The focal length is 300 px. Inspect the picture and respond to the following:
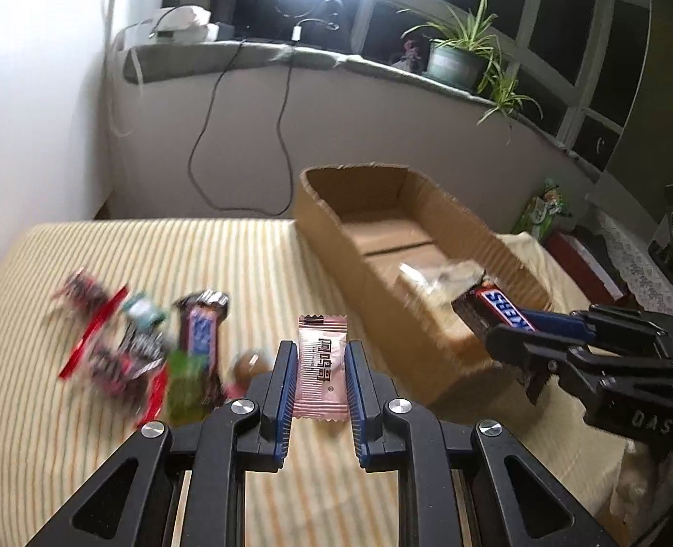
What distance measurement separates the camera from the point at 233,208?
0.63 meters

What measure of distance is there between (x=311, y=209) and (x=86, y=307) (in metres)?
0.22

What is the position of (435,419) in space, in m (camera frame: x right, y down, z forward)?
(0.028, 0.040, 0.073)

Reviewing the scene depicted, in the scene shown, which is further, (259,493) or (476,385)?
(476,385)

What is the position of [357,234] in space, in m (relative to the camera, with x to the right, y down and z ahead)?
(0.024, -0.045, 0.337)

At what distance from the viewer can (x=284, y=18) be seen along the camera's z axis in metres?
0.48

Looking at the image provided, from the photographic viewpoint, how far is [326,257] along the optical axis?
280 mm

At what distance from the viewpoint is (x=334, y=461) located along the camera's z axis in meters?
0.16

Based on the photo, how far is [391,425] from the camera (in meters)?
0.07

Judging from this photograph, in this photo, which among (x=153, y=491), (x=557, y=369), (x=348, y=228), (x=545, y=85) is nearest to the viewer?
(x=153, y=491)

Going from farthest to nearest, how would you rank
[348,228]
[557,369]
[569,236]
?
[569,236] > [348,228] > [557,369]

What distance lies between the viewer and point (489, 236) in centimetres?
30.0

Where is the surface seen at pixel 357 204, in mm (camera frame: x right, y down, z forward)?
(27, -87, 370)

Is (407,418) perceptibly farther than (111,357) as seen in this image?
No

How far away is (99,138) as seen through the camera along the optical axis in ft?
1.33

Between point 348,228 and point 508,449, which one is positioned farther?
point 348,228

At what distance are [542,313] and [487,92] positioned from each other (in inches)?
24.45

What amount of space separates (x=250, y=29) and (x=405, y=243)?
59.7 cm

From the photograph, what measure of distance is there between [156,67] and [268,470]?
24.52 inches

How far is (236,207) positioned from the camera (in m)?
0.63

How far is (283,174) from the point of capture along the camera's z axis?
1.996ft

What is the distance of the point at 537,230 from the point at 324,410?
0.97 m

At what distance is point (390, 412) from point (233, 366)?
0.15 metres
